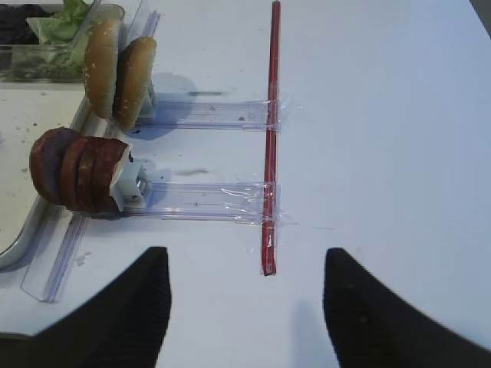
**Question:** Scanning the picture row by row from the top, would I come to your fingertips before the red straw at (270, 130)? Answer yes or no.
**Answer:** no

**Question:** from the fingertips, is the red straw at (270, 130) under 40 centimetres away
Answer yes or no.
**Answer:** yes

